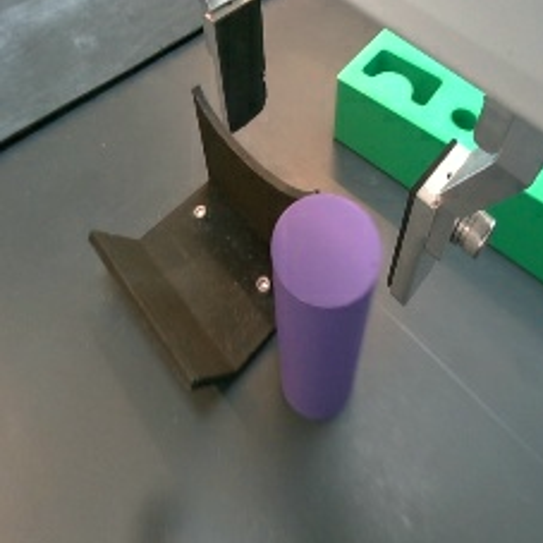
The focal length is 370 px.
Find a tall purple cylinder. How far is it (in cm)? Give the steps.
Location: (326, 249)
Endpoints: (276, 306), (369, 306)
Size in the image = 369 − 276 = 93 px
Actual size ≈ 4.3 cm
Distance = focal length × actual size ÷ size in the image = 370 × 4.3 ÷ 93 = 17.1 cm
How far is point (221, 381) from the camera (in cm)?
24.4
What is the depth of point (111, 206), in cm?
31.7
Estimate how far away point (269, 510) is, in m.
0.210
